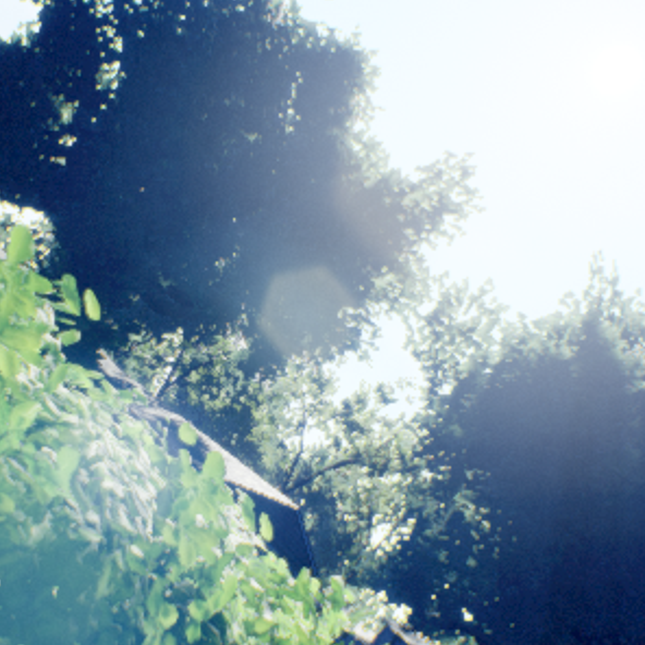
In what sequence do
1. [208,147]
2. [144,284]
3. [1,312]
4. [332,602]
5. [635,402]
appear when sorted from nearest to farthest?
[1,312], [332,602], [635,402], [208,147], [144,284]

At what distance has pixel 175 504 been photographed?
63.0 inches

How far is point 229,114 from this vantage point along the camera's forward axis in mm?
35821

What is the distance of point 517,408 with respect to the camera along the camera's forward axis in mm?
27426

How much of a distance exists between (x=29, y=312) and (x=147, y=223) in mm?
38882

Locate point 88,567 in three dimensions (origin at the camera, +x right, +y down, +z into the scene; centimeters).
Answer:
(-50, 53, 141)

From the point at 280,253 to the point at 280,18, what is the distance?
12263 millimetres

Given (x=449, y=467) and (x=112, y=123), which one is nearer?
(x=449, y=467)

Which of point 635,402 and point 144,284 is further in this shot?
point 144,284

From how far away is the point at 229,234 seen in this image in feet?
121

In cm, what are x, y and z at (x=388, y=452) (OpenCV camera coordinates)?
(549, 1150, 6139)

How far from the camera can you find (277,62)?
37.7m

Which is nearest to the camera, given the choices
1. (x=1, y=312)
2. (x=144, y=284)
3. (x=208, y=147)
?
(x=1, y=312)

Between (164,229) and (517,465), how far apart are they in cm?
2260

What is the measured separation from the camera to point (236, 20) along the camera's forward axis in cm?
3668

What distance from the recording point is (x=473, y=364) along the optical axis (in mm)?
29749

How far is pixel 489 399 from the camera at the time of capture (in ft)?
89.1

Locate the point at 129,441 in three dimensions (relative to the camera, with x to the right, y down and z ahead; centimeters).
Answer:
(-73, 45, 253)

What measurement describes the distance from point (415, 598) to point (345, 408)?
17.7 meters

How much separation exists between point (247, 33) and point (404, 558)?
1774 inches

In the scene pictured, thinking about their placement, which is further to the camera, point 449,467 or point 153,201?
point 153,201

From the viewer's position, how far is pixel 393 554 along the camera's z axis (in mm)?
68878

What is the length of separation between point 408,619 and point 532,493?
134 ft
